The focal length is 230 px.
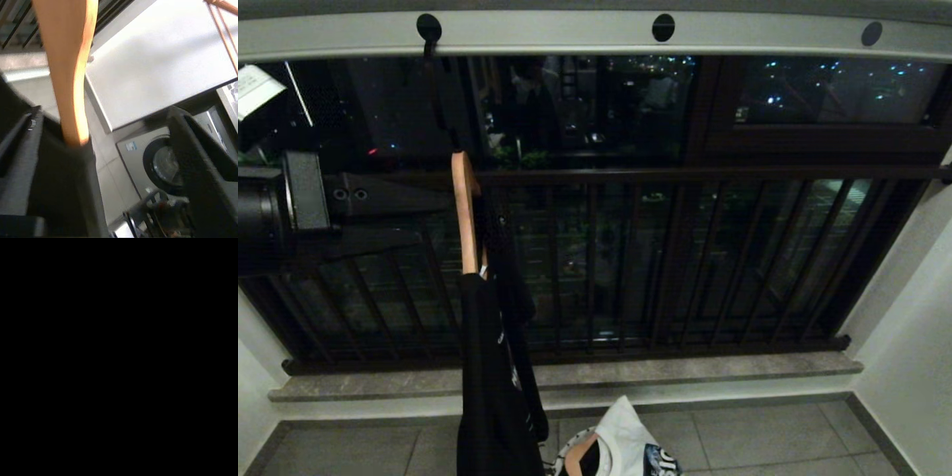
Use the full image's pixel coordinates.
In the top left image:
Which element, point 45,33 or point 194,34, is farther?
point 194,34

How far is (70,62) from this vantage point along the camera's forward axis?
6.17 inches

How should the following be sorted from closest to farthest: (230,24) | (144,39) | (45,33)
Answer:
(45,33) → (230,24) → (144,39)

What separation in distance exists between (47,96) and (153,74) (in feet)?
2.601

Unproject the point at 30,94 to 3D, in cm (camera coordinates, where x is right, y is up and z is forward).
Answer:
(-63.4, 17.5, 156.0)

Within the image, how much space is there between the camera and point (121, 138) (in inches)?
78.80

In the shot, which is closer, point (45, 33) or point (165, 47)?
point (45, 33)

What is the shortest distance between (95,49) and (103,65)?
15.2 cm

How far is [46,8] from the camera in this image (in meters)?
0.146

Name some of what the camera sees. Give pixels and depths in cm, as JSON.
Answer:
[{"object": "washing machine", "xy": [161, 161], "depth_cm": 167.6}]

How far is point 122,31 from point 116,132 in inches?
33.57

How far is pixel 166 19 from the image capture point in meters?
1.362

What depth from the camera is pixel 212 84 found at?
4.414 ft

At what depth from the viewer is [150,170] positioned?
1672 mm

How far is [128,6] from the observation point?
54.39 inches

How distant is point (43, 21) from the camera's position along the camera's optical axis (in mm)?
151

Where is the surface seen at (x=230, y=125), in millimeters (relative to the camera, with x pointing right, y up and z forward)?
(711, -43, 1574)

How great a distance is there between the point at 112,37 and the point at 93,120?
2.281 ft
